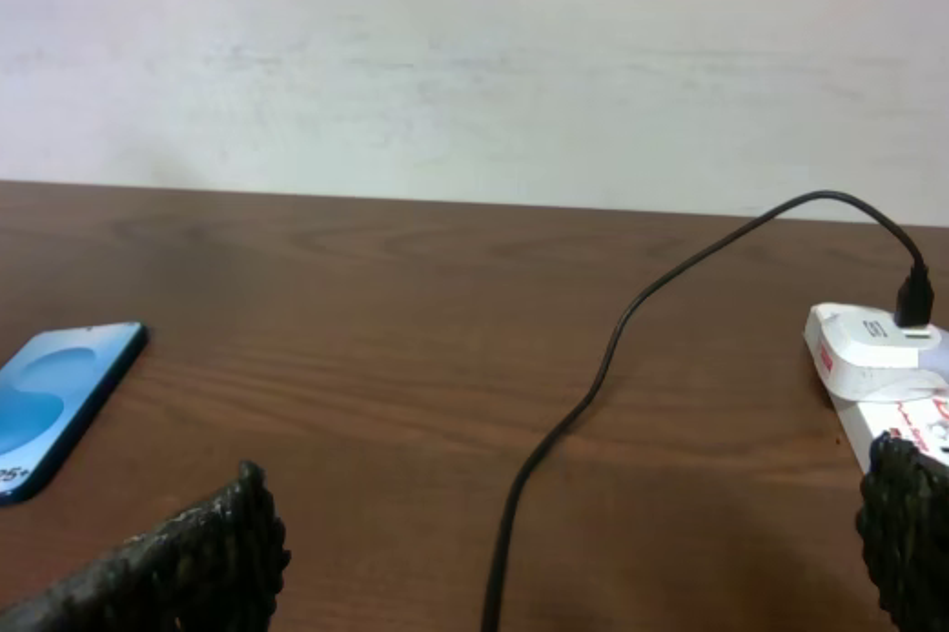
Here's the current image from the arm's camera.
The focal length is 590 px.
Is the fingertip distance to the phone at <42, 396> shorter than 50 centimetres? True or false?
true
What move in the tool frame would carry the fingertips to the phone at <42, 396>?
31.4 centimetres to the left; 13.0 centimetres down; 22.7 centimetres forward
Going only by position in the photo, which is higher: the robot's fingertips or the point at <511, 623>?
the robot's fingertips
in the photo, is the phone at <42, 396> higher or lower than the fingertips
higher
